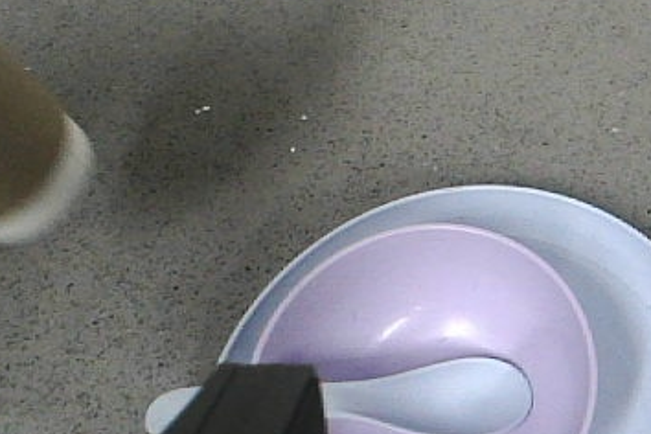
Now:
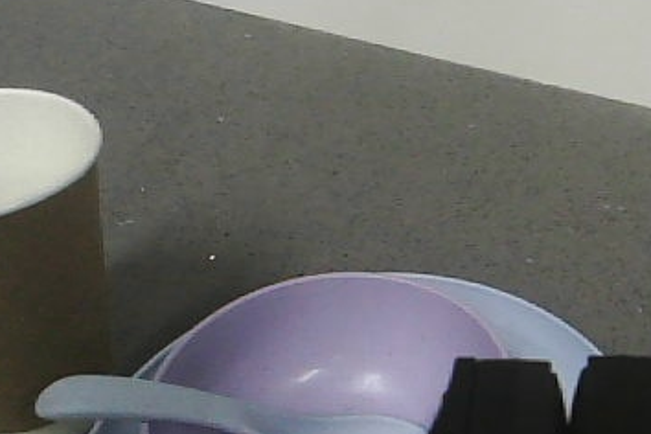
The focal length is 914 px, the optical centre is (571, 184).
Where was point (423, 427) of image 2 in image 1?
[513, 363]
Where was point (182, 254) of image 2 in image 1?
[263, 148]
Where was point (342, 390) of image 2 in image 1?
[431, 336]
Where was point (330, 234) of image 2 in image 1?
[406, 110]
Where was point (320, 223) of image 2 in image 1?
[395, 96]
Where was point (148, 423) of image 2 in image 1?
hidden
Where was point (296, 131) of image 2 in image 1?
out of view
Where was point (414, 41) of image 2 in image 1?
out of view
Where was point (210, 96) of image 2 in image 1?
out of view
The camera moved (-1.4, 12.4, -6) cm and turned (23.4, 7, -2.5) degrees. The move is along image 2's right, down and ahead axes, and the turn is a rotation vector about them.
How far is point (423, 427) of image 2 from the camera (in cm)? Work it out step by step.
In image 1: (513, 363)
Lens distortion: small
Without the rotation = (513, 363) rotated by (-23.4, -7, 2.5) degrees = (357, 814)
Parallax in y = 814 - 427 = 387 px
Pixels from centre = 814 - 184 = 630 px
Depth = (focal length × move down - pixels from centre × move ahead) / parallax = (914 × 12.4 - 630 × (-6)) / 387 = (11333.6 - (-3780)) / 387 = 15113.6 / 387 = 39.1 cm
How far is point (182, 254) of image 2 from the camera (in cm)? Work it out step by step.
In image 1: (263, 148)
Lens distortion: small
Without the rotation = (263, 148) rotated by (-23.4, -7, 2.5) degrees = (97, 528)
Parallax in y = 528 - 254 = 274 px
Pixels from centre = 528 - 184 = 344 px
Depth = (focal length × move down - pixels from centre × move ahead) / parallax = (914 × 12.4 - 344 × (-6)) / 274 = (11333.6 - (-2064)) / 274 = 13397.6 / 274 = 48.9 cm
